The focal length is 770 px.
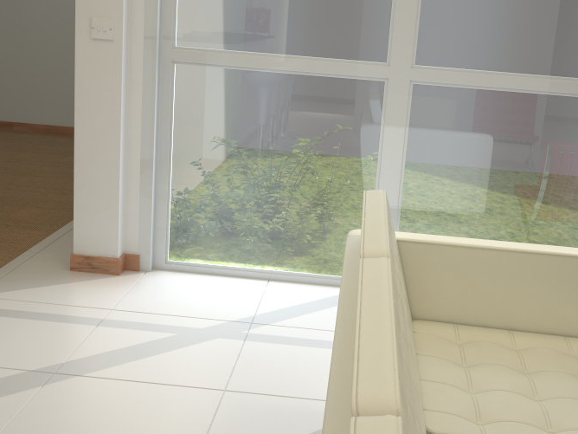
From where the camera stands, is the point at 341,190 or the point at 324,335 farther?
the point at 341,190

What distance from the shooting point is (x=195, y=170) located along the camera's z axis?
4319mm

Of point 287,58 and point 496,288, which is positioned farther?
point 287,58

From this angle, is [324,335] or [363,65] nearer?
[324,335]

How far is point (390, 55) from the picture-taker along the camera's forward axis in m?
4.04

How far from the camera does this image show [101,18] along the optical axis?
13.1ft

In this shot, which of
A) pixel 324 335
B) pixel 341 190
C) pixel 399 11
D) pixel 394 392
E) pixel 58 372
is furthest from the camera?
pixel 341 190

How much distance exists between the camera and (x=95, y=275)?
170 inches

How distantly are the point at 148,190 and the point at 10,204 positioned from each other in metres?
1.84

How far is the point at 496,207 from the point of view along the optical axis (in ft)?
13.7

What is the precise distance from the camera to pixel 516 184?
13.6ft

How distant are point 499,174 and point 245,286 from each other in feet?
5.02

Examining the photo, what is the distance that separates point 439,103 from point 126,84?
1692 mm

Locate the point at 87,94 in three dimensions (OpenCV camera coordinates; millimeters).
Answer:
(-1073, -653, 4114)

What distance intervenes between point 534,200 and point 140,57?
2.28m

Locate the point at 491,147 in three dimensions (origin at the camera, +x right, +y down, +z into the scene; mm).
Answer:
(1103, -376, 4108)

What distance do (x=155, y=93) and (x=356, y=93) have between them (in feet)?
3.57

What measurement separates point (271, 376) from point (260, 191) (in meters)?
1.32

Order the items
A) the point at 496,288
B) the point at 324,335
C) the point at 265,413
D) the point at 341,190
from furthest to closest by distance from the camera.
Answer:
the point at 341,190
the point at 324,335
the point at 265,413
the point at 496,288

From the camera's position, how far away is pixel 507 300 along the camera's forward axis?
8.96 feet

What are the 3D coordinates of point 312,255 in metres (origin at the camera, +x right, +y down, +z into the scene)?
(0.14, 0.22, 4.37)

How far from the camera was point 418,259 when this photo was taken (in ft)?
8.96

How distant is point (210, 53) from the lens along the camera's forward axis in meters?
4.13
